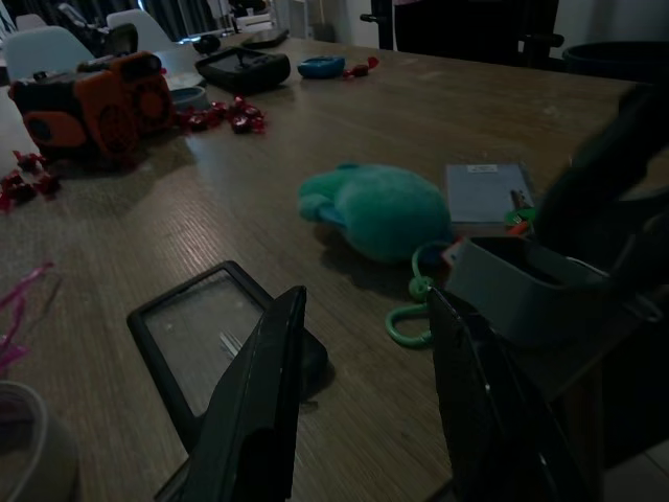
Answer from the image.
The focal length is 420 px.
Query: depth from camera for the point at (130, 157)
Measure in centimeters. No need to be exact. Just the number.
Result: 45
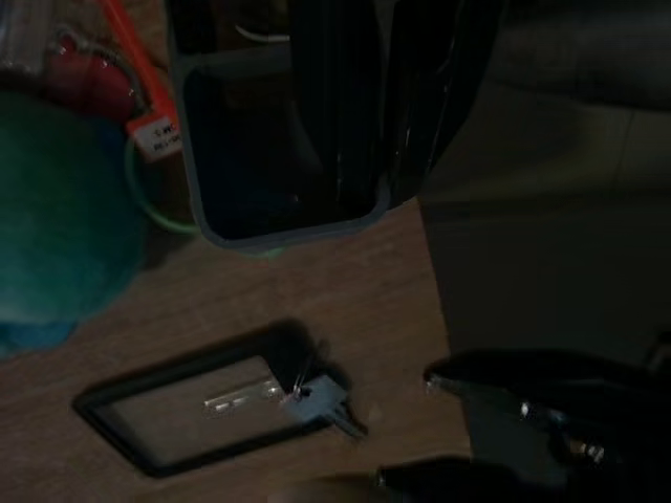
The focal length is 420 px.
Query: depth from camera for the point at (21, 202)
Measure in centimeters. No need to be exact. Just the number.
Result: 10
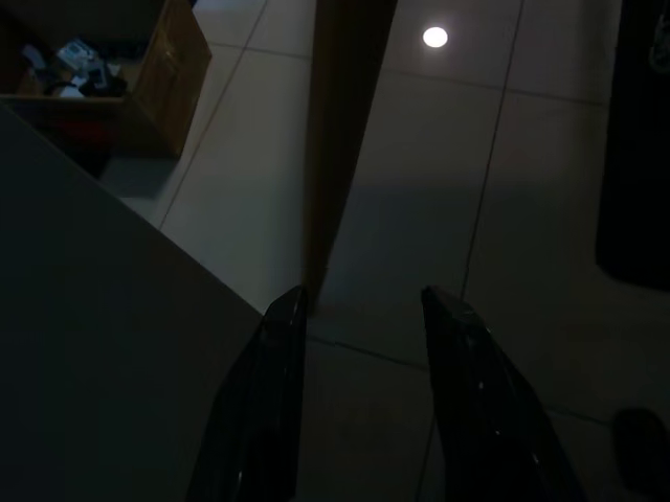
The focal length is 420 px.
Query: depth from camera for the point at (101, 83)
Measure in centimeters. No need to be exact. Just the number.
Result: 92
